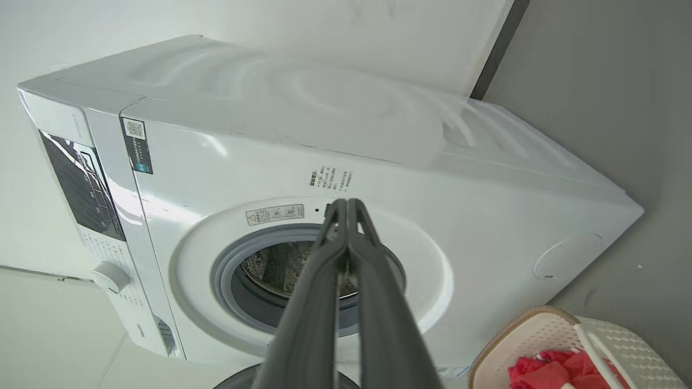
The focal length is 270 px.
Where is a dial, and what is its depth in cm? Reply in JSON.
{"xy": [111, 276], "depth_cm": 41.0}
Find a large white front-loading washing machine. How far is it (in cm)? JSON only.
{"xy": [324, 134], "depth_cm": 32.8}
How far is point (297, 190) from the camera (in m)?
0.32
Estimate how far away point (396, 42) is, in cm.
77.1
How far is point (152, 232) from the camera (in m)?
0.36
